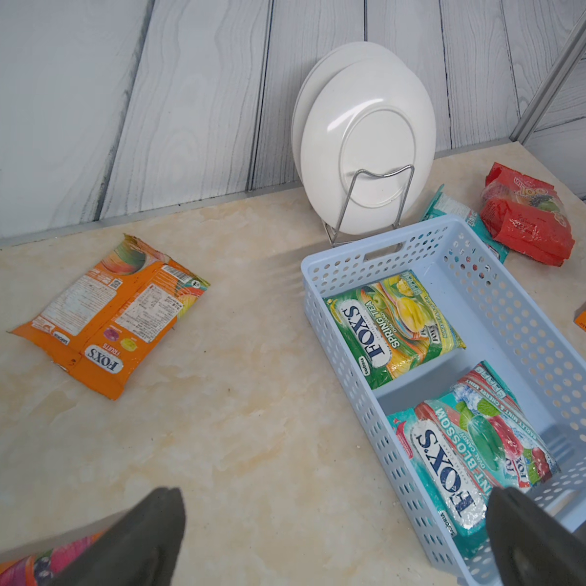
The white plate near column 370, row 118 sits three hundred ninety-one millimetres from the gripper's fingertips.
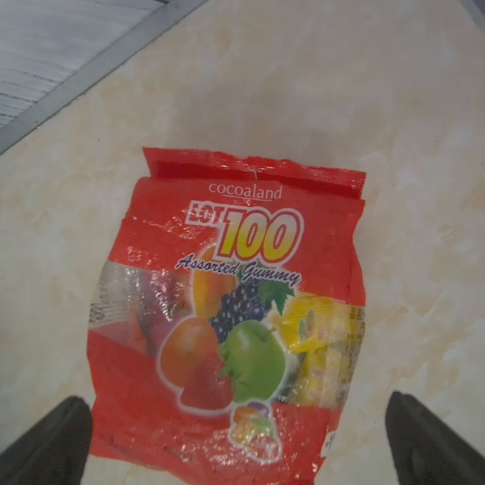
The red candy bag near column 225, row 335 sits seventy-one millimetres from the gripper's fingertips.
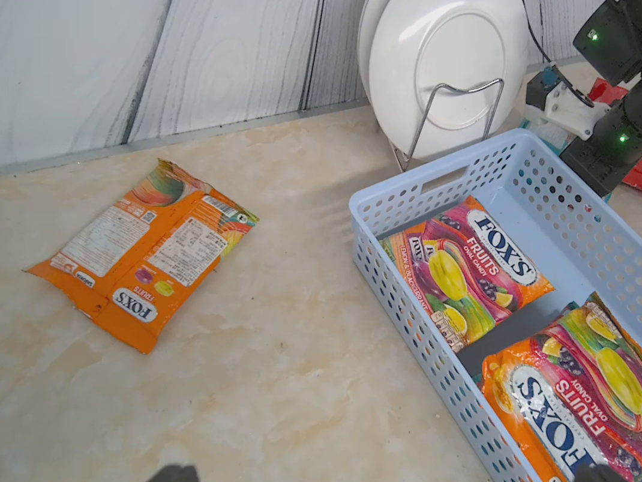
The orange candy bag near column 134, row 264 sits three hundred sixty millimetres from the gripper's fingertips.
